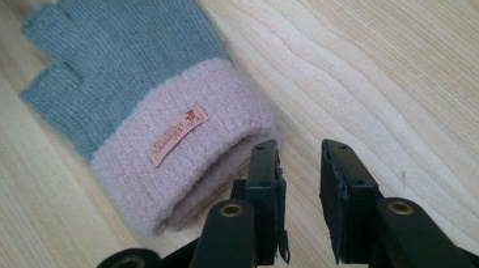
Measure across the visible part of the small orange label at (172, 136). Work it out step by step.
Real size ≈ 3.1 cm
Endpoints: (150, 158), (201, 110)
Apparent size = √((201 - 150)² + (158 - 110)²) = 70 px
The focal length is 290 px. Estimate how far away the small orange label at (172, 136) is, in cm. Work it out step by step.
Distance from the camera = focal length · real size / apparent size = 290 · 3.1 / 70 = 12.8 cm
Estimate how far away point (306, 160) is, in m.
0.16
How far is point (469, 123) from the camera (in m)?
0.16
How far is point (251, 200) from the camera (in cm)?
7.4
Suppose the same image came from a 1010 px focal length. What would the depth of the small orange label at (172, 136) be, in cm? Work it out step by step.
Distance from the camera = focal length · real size / apparent size = 1010 · 3.1 / 70 = 44.7 cm
